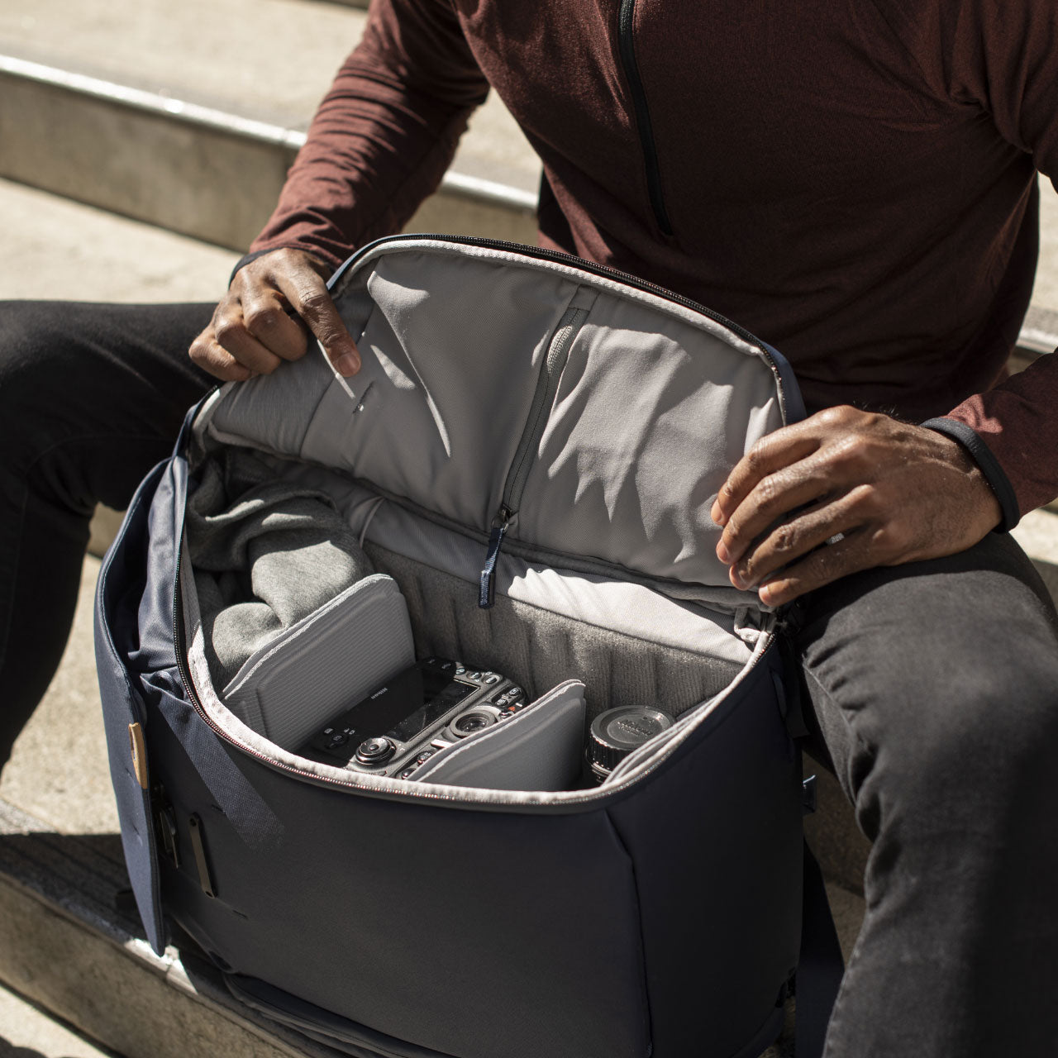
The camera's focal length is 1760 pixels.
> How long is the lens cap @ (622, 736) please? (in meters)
0.058
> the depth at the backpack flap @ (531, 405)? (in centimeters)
125.8
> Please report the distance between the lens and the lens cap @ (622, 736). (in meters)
1.176
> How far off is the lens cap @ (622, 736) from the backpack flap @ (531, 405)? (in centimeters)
24.9
